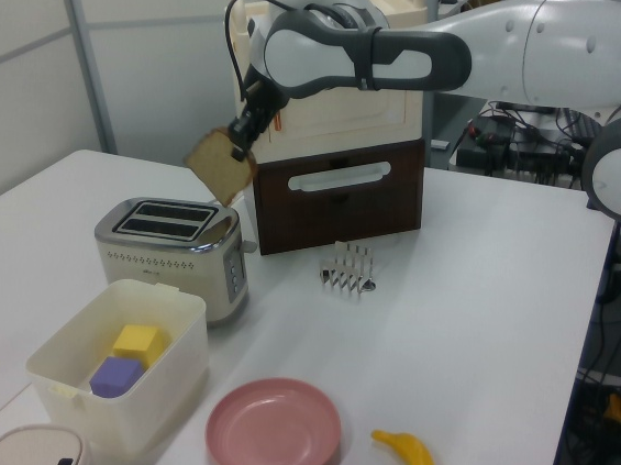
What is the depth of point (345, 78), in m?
0.76
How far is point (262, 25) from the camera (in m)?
0.91
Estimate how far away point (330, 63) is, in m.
0.76
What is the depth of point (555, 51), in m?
0.64
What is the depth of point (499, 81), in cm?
69.0
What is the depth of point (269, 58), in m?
0.80
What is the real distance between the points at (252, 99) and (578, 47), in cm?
47.1
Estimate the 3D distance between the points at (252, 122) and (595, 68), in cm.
50.0
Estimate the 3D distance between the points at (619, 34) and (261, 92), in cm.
48.5
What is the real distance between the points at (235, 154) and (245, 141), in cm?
6.0
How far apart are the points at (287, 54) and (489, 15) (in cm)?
22.5
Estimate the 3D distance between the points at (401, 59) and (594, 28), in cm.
18.4
